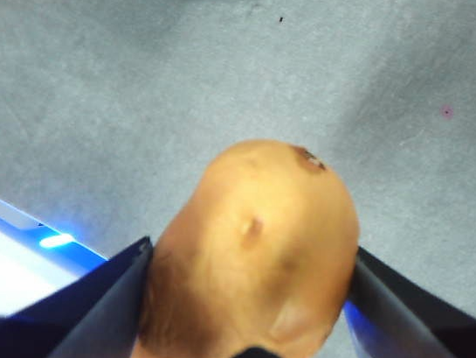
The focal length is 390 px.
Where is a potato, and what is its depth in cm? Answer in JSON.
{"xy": [252, 251], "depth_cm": 9.0}
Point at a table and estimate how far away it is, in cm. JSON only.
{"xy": [418, 76], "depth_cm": 33.6}
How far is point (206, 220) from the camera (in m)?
0.098
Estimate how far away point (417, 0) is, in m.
0.332
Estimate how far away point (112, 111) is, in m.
0.351
